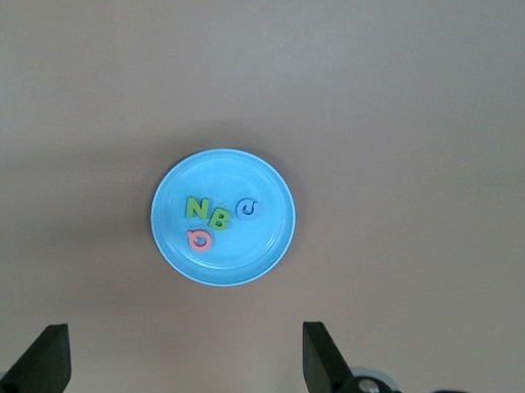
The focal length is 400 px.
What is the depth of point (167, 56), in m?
0.522
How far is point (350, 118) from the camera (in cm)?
53.5
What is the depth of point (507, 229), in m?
0.567
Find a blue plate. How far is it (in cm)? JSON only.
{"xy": [222, 212], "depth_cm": 55.9}
